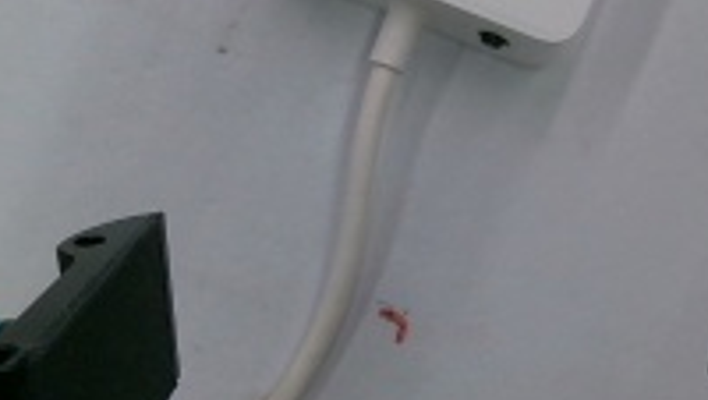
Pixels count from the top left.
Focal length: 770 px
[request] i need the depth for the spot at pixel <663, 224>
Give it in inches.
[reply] 8.6 inches
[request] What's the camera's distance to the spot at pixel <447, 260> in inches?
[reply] 8.8 inches
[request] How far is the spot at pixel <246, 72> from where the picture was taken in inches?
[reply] 8.9 inches
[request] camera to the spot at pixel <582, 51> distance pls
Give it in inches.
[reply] 8.7 inches
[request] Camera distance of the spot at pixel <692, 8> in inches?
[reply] 8.7 inches
